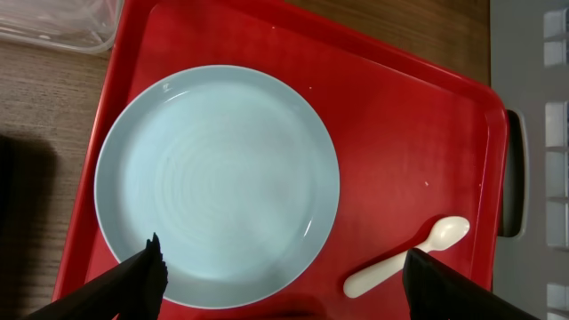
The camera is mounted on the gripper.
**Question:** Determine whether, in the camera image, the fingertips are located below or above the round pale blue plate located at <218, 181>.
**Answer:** Below.

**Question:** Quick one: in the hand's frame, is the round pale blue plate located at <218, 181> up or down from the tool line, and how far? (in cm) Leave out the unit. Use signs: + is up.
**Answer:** -4.7

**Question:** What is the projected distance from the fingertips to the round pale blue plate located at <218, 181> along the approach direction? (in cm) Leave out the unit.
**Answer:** 13.5

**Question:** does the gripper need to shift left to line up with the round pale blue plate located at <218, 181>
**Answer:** Yes.

